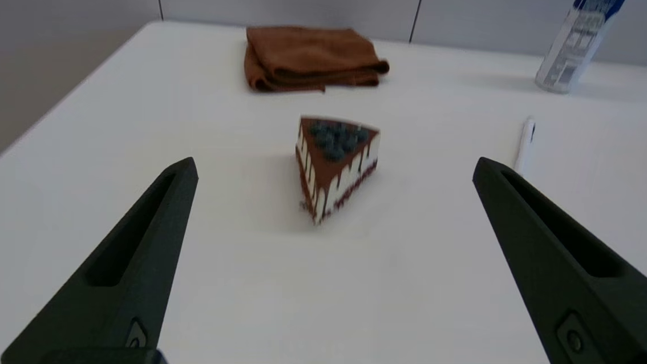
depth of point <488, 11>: 57.7 cm
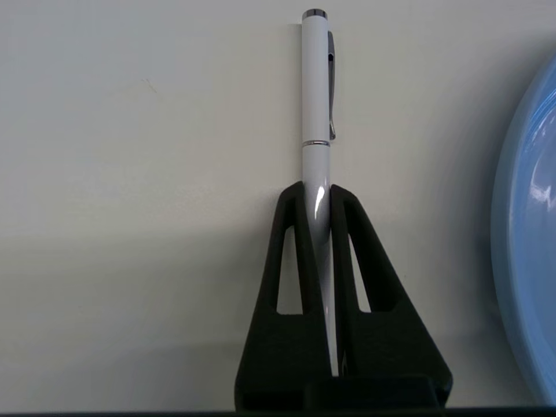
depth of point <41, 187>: 11.6 cm
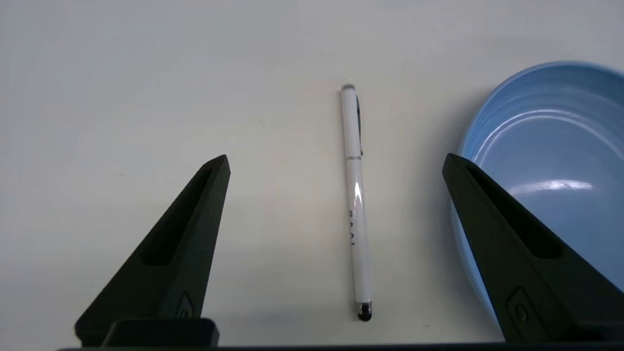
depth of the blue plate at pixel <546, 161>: 21.3 cm
